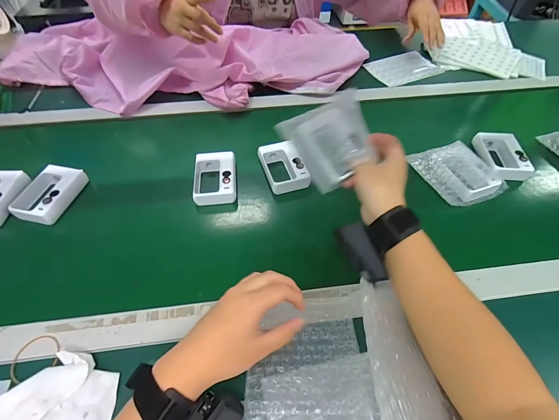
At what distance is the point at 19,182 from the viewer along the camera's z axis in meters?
0.46

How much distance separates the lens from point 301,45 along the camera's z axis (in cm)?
69.1

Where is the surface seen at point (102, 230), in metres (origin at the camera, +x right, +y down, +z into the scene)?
(-0.315, 0.037, 0.523)

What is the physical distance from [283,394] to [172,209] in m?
0.45

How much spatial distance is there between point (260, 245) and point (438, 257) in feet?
1.49

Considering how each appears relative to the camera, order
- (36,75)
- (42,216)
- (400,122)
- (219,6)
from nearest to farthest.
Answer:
1. (42,216)
2. (36,75)
3. (219,6)
4. (400,122)

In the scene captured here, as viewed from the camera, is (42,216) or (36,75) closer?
(42,216)

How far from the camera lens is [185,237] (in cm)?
64.8

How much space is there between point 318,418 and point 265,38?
28.04 inches

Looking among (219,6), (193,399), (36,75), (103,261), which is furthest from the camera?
(219,6)

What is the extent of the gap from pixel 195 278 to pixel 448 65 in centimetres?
76.8

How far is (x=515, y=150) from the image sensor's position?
19.63 inches

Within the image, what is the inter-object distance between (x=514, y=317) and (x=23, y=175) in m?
0.73

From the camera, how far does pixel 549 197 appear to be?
53.6 centimetres

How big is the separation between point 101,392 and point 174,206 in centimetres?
38.5

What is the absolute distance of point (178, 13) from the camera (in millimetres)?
544

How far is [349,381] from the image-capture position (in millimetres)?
299

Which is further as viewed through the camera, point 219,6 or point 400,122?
point 400,122

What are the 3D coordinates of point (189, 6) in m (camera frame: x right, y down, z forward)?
(-0.163, -0.368, 0.533)

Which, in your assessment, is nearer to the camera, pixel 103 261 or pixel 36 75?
pixel 103 261

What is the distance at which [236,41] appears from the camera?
2.157 feet

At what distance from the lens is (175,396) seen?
9.27 inches

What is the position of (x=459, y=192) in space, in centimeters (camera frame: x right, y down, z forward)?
(28.0, -2.8, 45.7)
